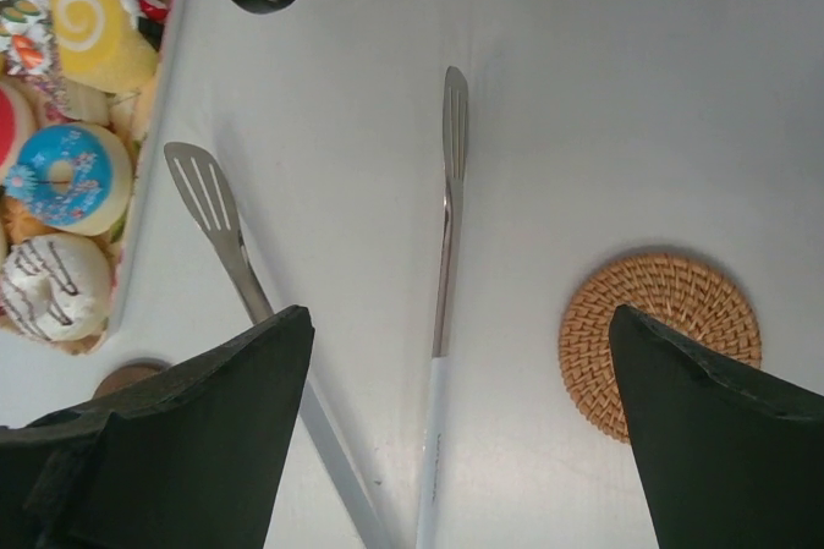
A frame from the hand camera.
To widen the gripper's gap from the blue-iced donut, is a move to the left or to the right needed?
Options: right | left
right
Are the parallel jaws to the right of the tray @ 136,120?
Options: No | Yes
Yes
